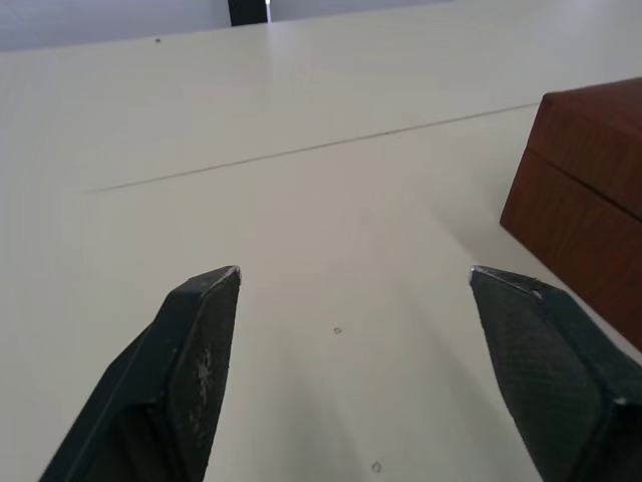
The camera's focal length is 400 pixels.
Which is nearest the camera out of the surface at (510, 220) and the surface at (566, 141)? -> the surface at (566, 141)
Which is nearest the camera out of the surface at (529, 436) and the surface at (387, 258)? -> the surface at (529, 436)
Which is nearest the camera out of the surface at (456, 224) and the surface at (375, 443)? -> the surface at (375, 443)
